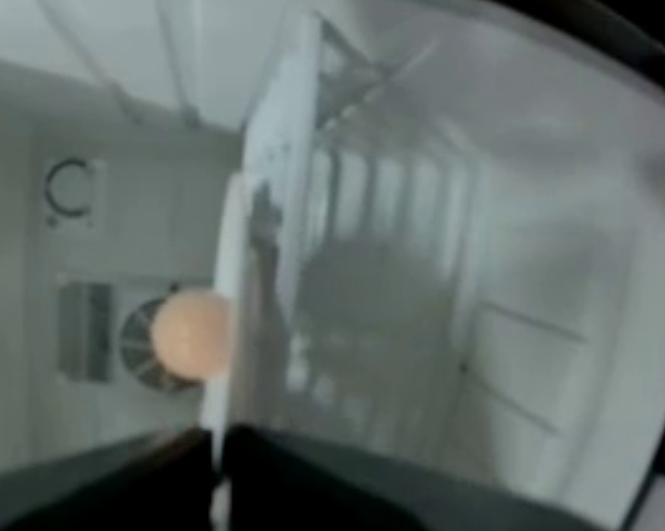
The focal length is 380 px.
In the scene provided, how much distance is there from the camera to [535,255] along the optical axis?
27.1 centimetres

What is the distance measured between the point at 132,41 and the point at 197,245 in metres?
0.180

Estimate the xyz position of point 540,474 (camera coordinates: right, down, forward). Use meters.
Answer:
(0.145, 0.136, 0.239)

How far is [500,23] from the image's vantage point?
0.110 meters

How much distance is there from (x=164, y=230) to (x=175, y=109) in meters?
0.102

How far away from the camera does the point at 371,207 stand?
0.323m

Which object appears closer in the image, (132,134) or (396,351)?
(132,134)

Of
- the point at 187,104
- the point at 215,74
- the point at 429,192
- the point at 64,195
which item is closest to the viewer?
the point at 215,74

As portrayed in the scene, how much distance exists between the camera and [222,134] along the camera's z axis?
0.262 m

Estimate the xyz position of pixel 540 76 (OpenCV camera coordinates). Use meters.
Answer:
(0.085, -0.071, 0.140)

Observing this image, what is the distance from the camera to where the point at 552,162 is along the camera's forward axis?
25.1 centimetres

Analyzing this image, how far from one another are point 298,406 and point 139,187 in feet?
0.752

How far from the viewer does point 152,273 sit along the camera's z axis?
0.269 metres

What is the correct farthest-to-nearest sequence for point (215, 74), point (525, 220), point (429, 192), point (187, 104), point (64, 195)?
point (429, 192)
point (525, 220)
point (64, 195)
point (187, 104)
point (215, 74)

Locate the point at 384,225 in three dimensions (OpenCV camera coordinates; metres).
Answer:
(0.044, -0.033, 0.328)

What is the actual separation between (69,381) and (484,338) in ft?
1.126

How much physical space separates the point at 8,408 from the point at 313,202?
302 millimetres

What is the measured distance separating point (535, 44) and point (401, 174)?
21.0 centimetres

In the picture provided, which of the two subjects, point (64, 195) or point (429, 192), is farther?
point (429, 192)

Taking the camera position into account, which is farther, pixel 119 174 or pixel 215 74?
pixel 119 174

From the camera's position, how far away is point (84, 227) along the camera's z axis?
9.70 inches

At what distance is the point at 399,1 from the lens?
10.1 centimetres

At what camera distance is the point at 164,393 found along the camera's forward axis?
28.3 cm
